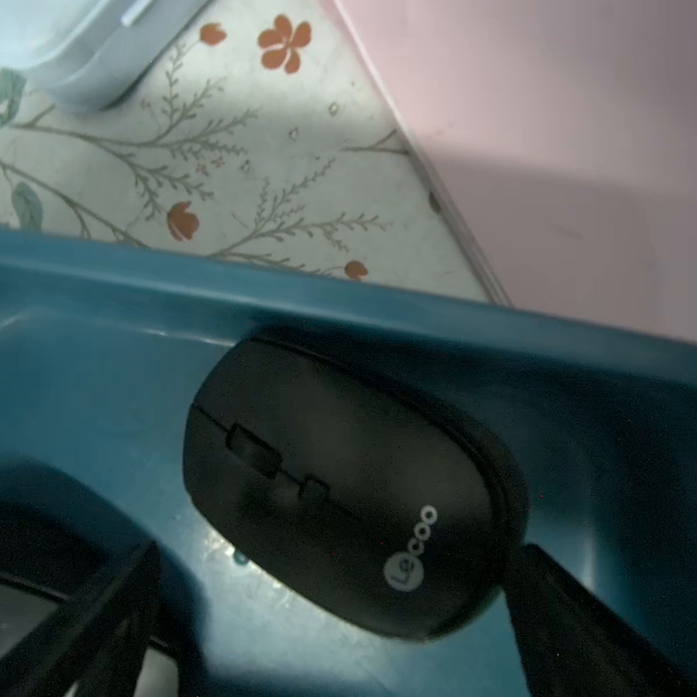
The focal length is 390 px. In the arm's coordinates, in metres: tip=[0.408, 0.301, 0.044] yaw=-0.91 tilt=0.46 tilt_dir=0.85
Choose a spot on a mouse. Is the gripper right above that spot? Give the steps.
Mouse: pixel (351, 483)
Going straight down, the gripper lands at: (340, 555)
Error right in the picture ≈ 0.004 m
Error up in the picture ≈ 0.018 m
Picture right, in the arm's axes = (cos(yaw), sin(yaw)) = (cos(-0.91), sin(-0.91)) = (0.614, -0.790)
Picture up, in the arm's axes = (-sin(yaw), cos(yaw)) = (0.790, 0.614)
Move = error right × picture right + error up × picture up = 0.004 × (0.614, -0.790) + 0.018 × (0.790, 0.614) = (0.017, 0.008) m
New position = tip + move = (0.408, 0.301) + (0.017, 0.008) = (0.425, 0.309) m
Length of the move = √(0.017² + 0.008²) = 0.019 m
Lined up (within 0.02 m)? 0.019 < 0.02, so yes
